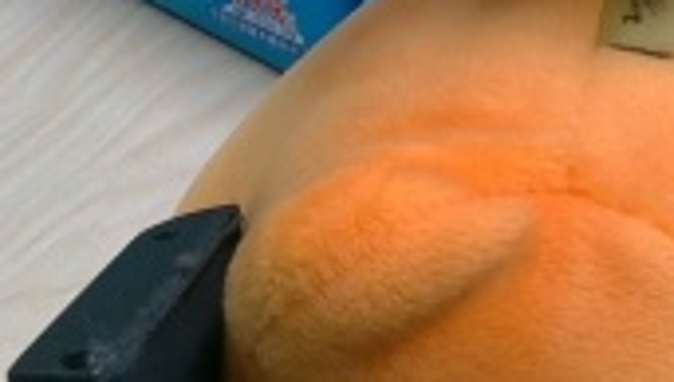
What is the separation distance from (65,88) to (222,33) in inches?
1.97

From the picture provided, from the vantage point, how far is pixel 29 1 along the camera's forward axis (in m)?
0.306

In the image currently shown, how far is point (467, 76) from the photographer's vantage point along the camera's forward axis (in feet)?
0.259

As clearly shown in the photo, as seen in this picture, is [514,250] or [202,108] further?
[202,108]

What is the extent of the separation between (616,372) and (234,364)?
0.034 m

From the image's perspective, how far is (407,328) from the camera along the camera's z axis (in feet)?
0.221

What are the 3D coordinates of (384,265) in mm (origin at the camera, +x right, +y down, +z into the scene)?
(4, 6, 67)

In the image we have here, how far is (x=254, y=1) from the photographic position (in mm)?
262

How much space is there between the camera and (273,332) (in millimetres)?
73

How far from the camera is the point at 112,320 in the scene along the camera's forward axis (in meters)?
0.071

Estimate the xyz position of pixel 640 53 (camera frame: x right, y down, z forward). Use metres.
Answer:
(0.029, -0.013, 0.078)

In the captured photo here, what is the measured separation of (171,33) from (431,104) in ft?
0.748

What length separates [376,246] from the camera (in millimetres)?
68

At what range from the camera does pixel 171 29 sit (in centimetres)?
29.5

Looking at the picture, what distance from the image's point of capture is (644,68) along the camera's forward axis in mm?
77

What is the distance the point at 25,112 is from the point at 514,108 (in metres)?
0.214

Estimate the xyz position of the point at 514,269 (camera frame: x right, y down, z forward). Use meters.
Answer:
(0.014, 0.006, 0.067)

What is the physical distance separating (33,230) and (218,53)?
8.9cm

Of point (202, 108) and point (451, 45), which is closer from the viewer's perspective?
point (451, 45)
